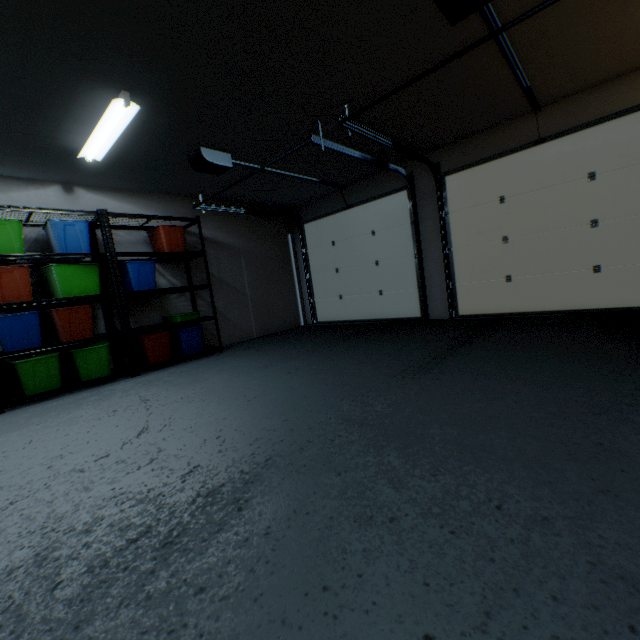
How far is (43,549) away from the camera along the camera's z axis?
1098 mm

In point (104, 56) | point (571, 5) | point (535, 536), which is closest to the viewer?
point (535, 536)

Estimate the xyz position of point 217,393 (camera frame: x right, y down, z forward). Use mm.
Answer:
(-857, 615, 2676)

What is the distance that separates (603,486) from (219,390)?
8.14ft

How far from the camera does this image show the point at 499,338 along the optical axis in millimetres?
3180

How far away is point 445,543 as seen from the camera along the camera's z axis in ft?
2.92

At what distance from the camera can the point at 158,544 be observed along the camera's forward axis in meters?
1.04

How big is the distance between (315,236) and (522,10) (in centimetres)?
443

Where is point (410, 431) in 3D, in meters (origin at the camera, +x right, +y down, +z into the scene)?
(0.44, 0.54, 1.55)

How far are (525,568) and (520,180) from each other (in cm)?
449

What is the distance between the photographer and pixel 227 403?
2377 mm

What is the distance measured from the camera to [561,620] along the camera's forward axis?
0.66 m

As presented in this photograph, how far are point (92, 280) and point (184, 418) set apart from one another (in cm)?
255

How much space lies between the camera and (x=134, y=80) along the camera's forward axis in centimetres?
239

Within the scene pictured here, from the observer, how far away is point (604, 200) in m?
3.56

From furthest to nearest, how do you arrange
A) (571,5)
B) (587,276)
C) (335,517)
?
1. (587,276)
2. (571,5)
3. (335,517)

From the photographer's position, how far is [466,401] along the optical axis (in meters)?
1.81

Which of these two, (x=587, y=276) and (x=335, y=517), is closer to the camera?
(x=335, y=517)

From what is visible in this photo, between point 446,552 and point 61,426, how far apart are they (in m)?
2.75

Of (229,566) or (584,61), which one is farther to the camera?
(584,61)

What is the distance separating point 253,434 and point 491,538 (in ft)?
4.03

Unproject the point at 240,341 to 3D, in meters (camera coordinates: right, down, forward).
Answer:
(-1.42, 0.38, 5.72)
